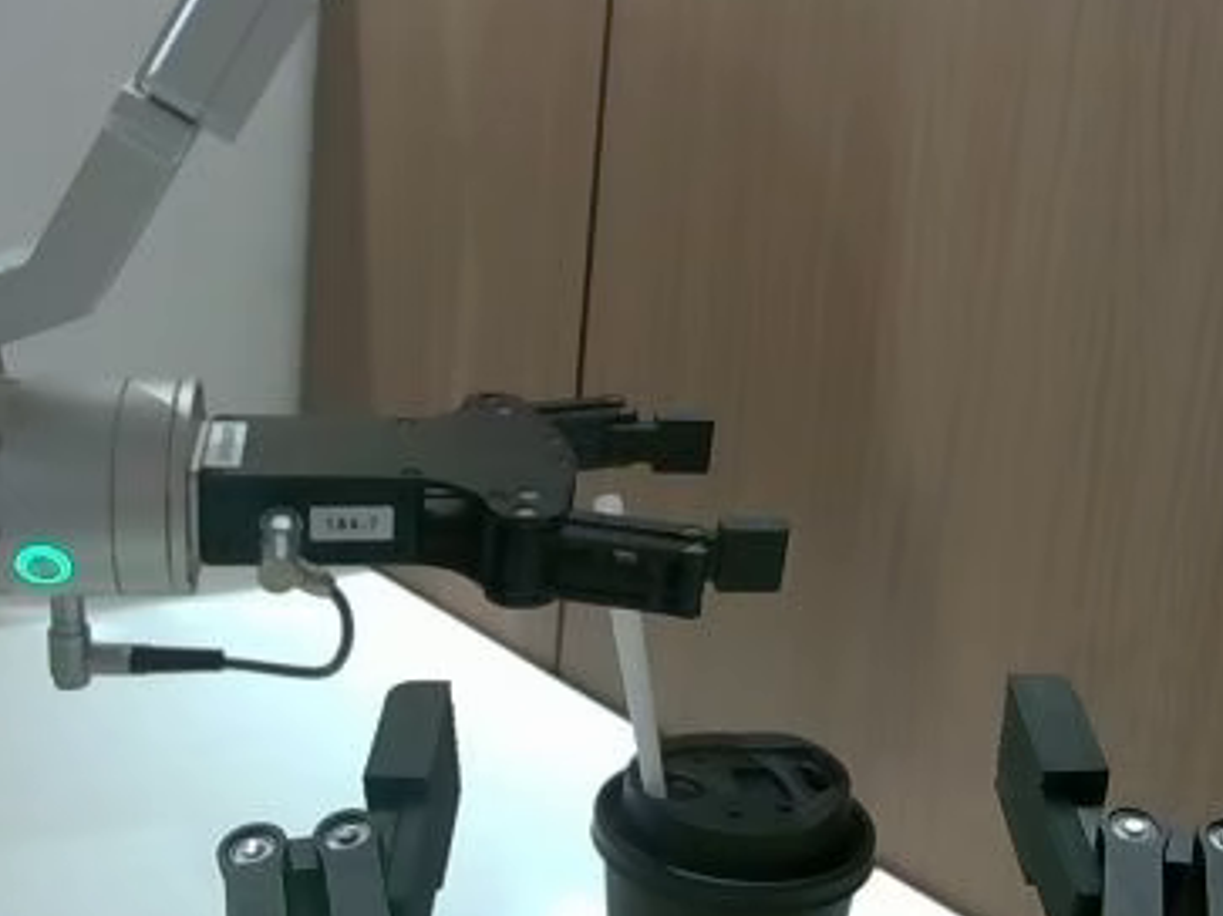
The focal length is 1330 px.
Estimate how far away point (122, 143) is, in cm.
30.0
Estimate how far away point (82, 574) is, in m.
0.33
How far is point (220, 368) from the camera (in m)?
0.99
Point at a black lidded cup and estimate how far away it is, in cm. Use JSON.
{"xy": [732, 877], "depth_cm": 38.6}
